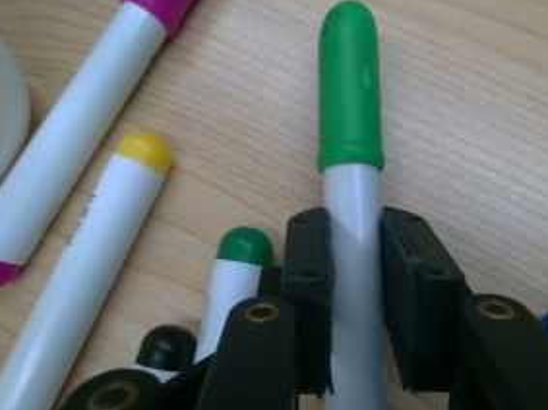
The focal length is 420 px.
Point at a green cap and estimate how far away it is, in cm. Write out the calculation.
Position in the image: (351, 126)
Edge pixels: (319, 86), (377, 84)
Apparent size = √((377 - 319)² + (86 - 84)²) = 58 px
Physical size ≈ 1.3 cm
Distance from the camera = focal length × physical size / apparent size = 420 × 1.3 / 58 = 9.4 cm
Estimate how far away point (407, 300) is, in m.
0.07
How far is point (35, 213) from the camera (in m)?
0.12
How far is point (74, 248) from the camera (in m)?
0.11
